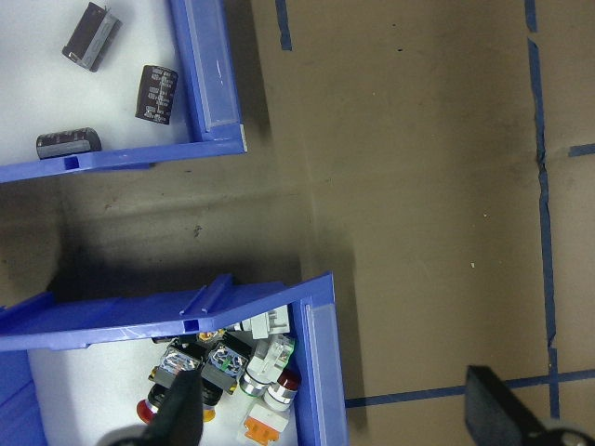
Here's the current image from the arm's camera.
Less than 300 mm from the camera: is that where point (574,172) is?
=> No
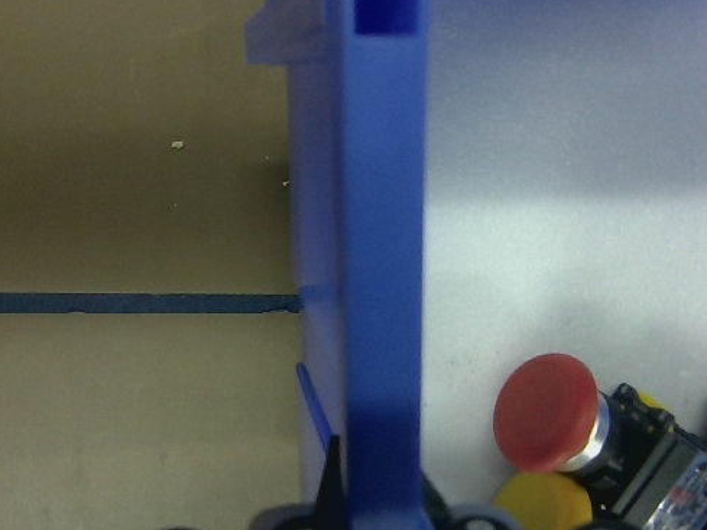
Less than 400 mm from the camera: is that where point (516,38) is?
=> Yes
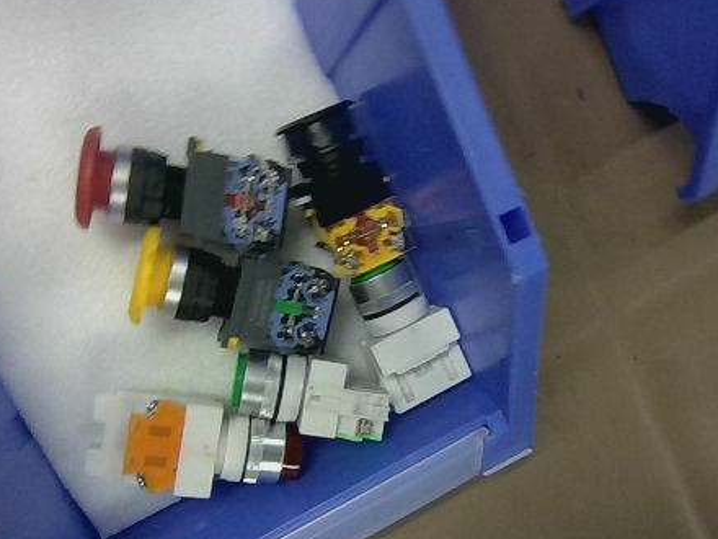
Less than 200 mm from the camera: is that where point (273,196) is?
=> No
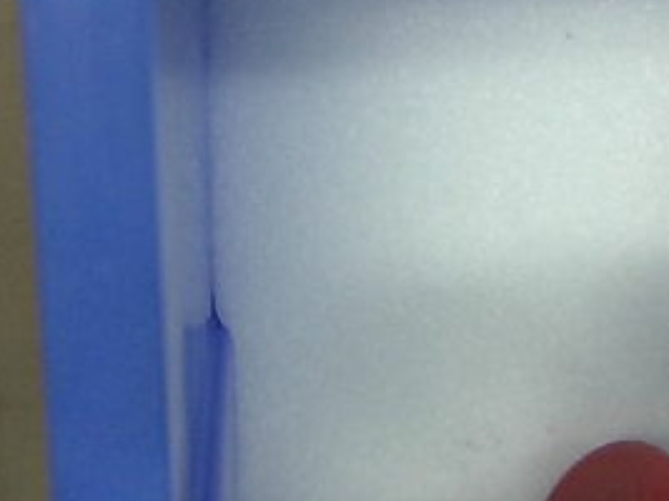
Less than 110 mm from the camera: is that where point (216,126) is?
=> No
